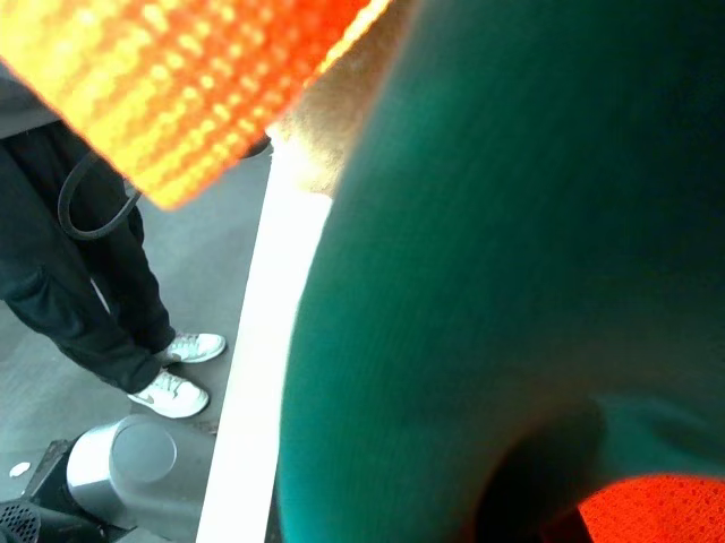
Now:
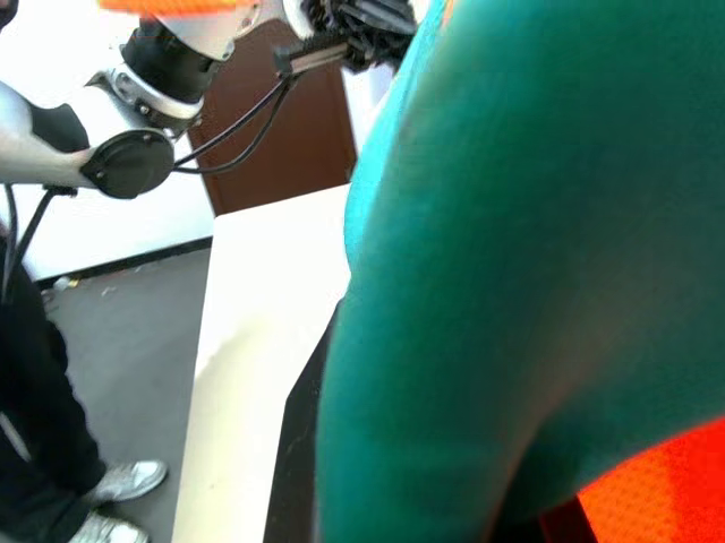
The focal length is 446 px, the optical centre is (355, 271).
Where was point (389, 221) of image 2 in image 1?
moved
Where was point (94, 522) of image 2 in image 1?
[165, 377]
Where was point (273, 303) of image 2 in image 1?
hidden
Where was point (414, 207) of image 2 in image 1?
moved
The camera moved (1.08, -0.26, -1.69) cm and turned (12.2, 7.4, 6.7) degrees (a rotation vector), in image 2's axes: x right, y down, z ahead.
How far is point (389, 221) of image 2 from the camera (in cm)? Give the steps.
In image 1: it moved, so can't triangulate
Depth by eye ≈ 5.1 cm
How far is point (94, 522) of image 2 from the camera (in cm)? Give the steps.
In image 1: (165, 377)
Lens distortion: small
Corrected for the turn = (165, 377) rotated by (-12.2, -7.4, -6.7) degrees = (94, 526)
Disparity in y = 526 − 522 = 4 px, too small to triangulate
Depth by eye ≈ 92.9 cm
